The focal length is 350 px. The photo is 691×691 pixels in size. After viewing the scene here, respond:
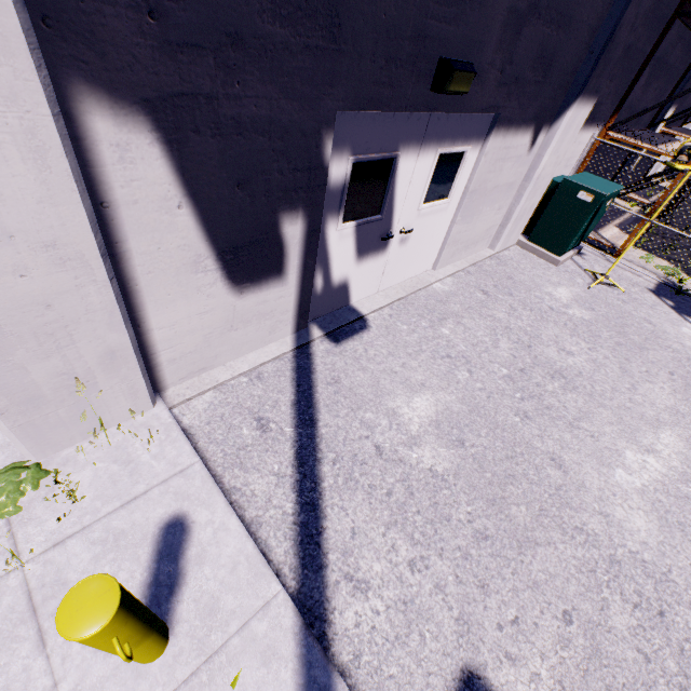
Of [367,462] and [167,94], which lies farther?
[367,462]

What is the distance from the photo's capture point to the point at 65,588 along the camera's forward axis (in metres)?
2.29

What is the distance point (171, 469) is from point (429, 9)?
14.8ft

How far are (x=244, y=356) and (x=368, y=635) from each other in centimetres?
288

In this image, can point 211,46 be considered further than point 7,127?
Yes

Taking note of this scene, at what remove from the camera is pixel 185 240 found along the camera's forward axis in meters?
2.74

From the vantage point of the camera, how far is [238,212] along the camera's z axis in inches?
114

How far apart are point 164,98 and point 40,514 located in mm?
3018

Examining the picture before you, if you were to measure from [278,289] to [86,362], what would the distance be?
187 cm

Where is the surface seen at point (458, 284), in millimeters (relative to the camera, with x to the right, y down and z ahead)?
(2063, -1115, 6316)

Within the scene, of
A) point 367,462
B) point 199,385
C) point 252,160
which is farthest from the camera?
point 199,385

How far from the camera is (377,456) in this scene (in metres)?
3.55

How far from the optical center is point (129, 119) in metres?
2.04

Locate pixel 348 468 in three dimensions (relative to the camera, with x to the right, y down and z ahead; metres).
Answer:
(0.03, 1.21, 3.40)

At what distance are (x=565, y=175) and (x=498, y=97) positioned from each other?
4.96m

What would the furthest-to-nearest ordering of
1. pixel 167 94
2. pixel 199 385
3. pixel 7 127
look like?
pixel 199 385
pixel 167 94
pixel 7 127

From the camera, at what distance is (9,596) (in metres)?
2.21

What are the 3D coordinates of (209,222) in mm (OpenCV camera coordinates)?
(-1094, -989, 2789)

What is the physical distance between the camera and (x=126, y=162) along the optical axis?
2164mm

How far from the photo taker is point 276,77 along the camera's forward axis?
2459 millimetres

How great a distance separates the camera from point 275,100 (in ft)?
8.38

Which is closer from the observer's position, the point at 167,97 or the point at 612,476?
the point at 167,97

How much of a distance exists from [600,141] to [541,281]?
398 cm
